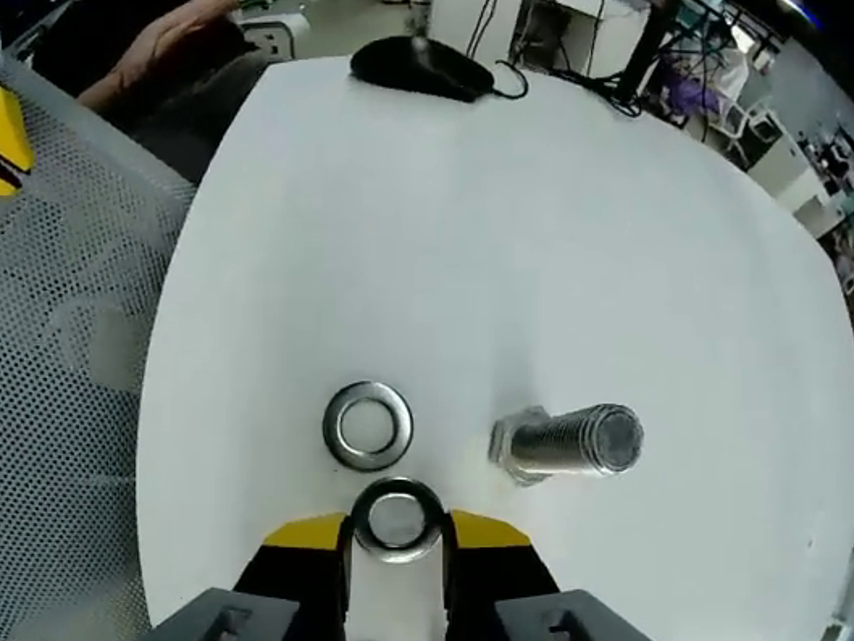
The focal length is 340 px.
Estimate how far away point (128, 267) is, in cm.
15.4
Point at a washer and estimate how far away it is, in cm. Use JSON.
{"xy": [360, 391], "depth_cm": 14.0}
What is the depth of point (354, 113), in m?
0.187
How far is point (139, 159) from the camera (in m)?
0.136
